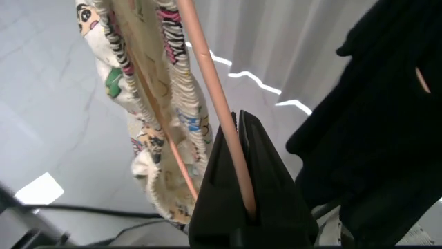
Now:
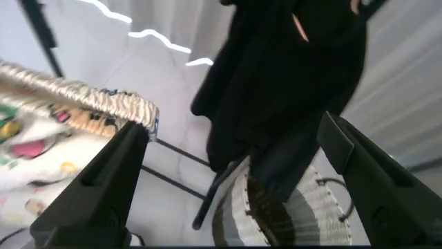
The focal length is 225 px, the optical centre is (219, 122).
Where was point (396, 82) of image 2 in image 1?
out of view
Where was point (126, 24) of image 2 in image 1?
[227, 66]
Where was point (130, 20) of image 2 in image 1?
[230, 63]
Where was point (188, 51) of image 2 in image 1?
[279, 92]
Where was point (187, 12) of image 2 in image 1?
[283, 57]
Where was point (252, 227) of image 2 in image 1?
out of view
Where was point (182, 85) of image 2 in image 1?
[271, 123]
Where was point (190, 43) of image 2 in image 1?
[281, 85]
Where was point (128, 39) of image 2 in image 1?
[226, 79]
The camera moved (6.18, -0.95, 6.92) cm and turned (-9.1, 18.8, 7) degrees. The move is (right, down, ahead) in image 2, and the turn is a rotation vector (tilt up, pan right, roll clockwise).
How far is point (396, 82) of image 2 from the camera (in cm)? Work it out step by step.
Match in image 1: out of view, so can't triangulate
Depth by eye ~ 116.7 cm
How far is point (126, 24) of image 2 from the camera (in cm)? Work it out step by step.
Match in image 1: (227, 66)
Lens distortion: small
With the camera's turn undone = (227, 66) rotated by (9.1, -18.8, -7) degrees = (139, 26)
Parallax in x = 139 - 126 = 13 px
Pixels from centre = 139 - 219 = -80 px
Depth = (focal length * move right - pixels from centre * move ahead) / parallax = (225 * 6.18 - (-80) * 6.92) / 13 = (1390.5 - (-553.6)) / 13 = 1944.1 / 13 = 149.5 cm
